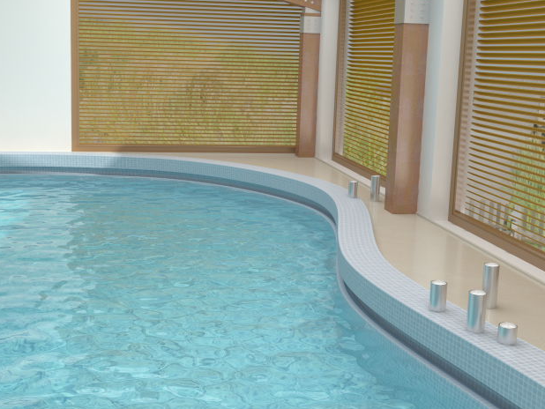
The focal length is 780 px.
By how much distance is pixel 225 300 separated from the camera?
21.7 feet

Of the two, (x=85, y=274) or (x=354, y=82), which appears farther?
(x=354, y=82)

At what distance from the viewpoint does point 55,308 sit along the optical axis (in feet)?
20.5

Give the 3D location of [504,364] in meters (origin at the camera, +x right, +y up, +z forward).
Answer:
(1.34, -0.93, 4.61)

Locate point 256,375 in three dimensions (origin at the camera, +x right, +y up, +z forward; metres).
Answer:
(-0.11, -1.11, 5.10)

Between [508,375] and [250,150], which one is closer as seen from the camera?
[508,375]

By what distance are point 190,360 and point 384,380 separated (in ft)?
4.24

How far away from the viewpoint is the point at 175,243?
334 inches

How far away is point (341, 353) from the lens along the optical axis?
5.55 meters

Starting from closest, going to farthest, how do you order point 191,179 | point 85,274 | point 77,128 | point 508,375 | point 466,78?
1. point 508,375
2. point 85,274
3. point 466,78
4. point 191,179
5. point 77,128

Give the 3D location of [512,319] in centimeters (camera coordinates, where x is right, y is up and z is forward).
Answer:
(170, -81, 561)

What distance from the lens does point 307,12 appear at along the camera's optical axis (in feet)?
44.5

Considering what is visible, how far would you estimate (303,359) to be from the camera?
17.8 feet

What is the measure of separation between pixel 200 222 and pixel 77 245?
179 centimetres

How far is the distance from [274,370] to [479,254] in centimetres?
303

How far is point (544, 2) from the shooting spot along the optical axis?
733 cm

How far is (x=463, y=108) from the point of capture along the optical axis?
8572 millimetres

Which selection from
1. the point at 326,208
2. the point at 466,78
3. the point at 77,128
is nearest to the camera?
the point at 466,78

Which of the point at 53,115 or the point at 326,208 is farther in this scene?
the point at 53,115

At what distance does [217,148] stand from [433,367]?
9.32 meters

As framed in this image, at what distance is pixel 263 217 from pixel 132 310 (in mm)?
3954

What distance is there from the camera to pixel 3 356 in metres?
5.25

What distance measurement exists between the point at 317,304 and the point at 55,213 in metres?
4.51
